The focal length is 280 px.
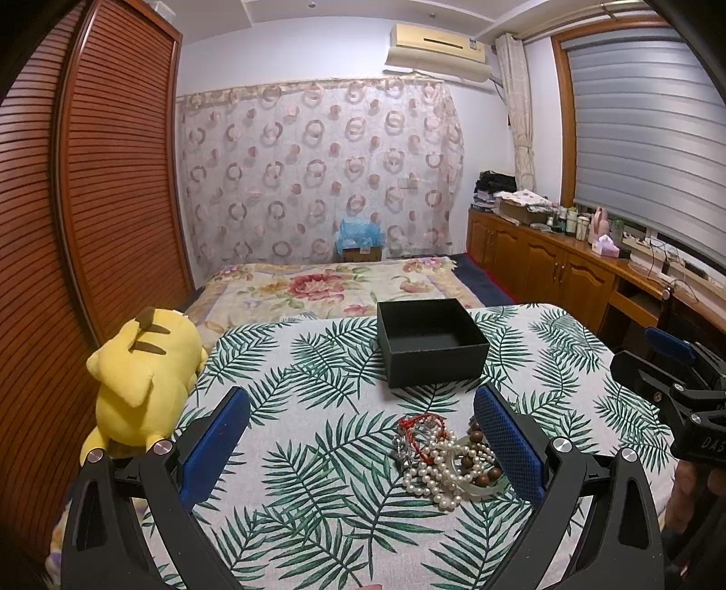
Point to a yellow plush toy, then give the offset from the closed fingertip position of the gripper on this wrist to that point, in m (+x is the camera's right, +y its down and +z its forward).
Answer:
(136, 377), offset (-0.444, 0.099, 0.273)

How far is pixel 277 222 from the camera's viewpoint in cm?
204.7

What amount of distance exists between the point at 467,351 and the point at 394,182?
2043 millimetres

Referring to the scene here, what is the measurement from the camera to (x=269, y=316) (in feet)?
3.443

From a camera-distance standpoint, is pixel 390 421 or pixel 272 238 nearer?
pixel 390 421

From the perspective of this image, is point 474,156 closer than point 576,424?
No

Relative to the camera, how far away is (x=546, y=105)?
1.368 meters

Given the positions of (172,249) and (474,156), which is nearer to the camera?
(172,249)

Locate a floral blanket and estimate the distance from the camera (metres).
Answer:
(336,286), 1.302 metres

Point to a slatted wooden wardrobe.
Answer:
(91, 182)

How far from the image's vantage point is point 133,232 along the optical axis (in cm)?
72.9

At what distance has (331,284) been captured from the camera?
1.323m

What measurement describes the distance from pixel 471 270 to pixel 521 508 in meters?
1.402

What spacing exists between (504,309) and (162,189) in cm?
133.1

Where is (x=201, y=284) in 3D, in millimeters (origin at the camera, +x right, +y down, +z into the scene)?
(-1405, -216, 2146)

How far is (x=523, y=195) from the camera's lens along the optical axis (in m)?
1.637

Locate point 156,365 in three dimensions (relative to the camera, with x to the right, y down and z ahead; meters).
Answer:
(-0.459, 0.125, 0.488)

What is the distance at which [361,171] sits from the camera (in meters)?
1.997

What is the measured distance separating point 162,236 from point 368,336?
3.486 feet

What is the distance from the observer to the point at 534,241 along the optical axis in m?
1.495
